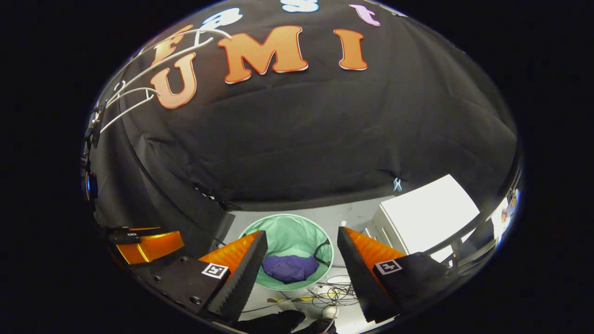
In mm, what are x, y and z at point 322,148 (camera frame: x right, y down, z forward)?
(138, -149, 846)

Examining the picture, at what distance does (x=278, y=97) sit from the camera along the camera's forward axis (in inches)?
23.60

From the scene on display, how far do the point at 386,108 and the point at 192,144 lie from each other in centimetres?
114.9

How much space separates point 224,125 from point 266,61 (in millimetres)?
413

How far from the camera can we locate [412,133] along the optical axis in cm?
79.8

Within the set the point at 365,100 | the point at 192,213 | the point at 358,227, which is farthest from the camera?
the point at 358,227

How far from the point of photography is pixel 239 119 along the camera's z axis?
0.650 meters

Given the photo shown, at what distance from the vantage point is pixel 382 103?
2.161 feet

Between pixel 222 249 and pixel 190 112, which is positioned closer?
pixel 222 249

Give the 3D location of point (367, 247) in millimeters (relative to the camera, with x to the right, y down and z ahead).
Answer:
(58, 72, 99)

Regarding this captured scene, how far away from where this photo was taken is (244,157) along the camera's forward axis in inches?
32.25

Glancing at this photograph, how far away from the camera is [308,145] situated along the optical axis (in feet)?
2.690

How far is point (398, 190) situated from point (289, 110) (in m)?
1.250

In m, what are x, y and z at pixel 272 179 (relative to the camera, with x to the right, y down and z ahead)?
(-0.170, 0.063, 0.978)

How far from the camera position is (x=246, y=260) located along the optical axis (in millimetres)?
88

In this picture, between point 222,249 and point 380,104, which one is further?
point 380,104

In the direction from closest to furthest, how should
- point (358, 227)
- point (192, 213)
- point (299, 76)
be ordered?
point (299, 76) < point (192, 213) < point (358, 227)

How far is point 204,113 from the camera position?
582mm

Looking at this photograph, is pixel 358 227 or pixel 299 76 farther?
pixel 358 227

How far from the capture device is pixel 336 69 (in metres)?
0.528

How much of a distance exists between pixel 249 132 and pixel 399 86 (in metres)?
0.893

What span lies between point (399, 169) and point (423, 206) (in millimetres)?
698

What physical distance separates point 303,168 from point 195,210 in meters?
0.785
